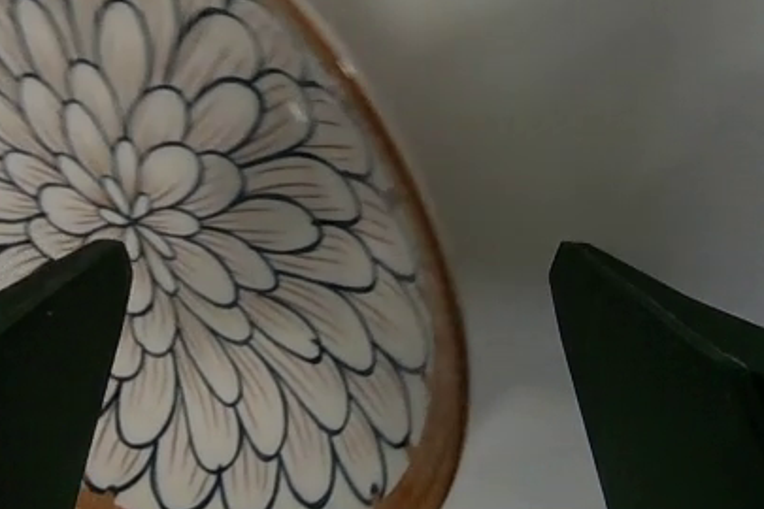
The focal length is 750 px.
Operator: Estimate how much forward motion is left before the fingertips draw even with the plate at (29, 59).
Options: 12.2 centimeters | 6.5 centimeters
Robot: 6.5 centimeters
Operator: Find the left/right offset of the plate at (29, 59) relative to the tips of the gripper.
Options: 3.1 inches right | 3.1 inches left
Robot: 3.1 inches left
